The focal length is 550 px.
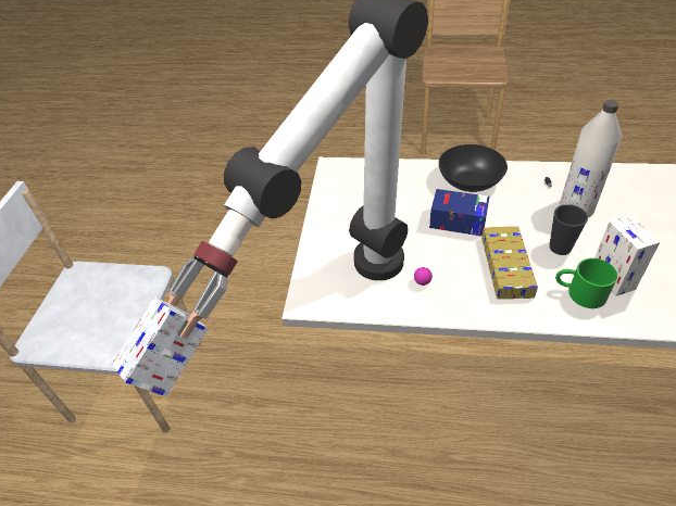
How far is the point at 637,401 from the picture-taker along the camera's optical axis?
2.019 meters

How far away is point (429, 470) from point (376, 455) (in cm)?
18.9

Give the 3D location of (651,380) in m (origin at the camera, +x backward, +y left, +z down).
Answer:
(-2.072, -1.181, 0.481)

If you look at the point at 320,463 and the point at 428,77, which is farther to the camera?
the point at 428,77

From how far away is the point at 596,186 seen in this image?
4.355 feet

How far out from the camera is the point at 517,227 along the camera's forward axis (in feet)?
4.409

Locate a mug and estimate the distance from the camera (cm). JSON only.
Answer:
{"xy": [595, 275], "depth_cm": 124.2}

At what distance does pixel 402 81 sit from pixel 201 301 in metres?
0.525

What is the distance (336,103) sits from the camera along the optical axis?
0.915 metres

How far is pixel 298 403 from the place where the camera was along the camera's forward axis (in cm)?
209.7

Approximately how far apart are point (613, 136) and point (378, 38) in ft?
2.140

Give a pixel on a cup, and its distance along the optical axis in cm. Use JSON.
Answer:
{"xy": [565, 232], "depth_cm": 126.3}

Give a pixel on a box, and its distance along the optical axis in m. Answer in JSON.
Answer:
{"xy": [158, 349], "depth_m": 0.871}

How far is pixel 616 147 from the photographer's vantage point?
125.5cm

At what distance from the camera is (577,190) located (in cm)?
135.1

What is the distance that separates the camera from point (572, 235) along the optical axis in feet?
4.147

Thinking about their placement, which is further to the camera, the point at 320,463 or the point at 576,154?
the point at 320,463

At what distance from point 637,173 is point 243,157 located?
115.3cm

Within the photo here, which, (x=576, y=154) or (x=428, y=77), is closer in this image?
(x=576, y=154)

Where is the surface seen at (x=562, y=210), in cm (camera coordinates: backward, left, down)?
(-129.6, -53.2, -10.2)
